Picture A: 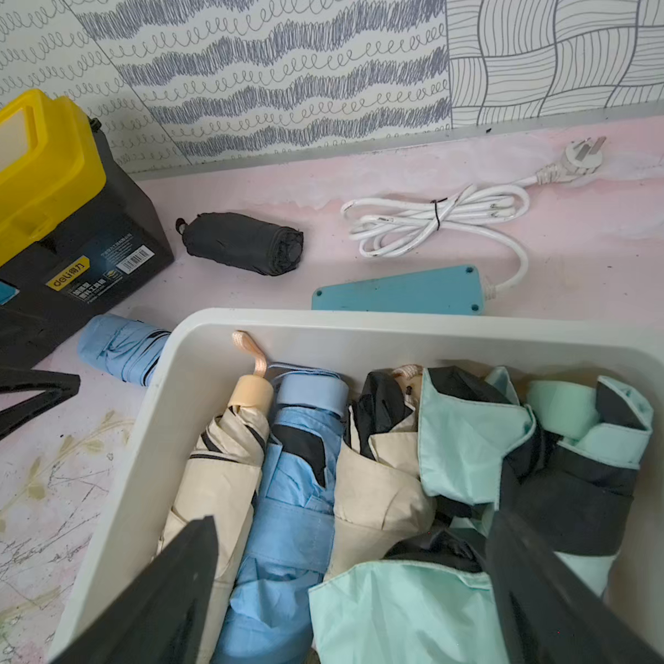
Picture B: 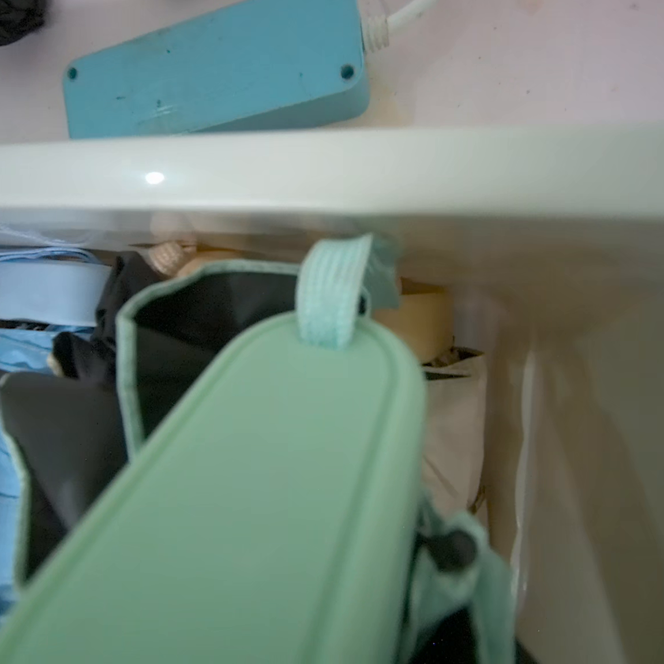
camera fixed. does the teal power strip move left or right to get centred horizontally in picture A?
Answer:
left
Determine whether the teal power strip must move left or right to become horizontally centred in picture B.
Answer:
right
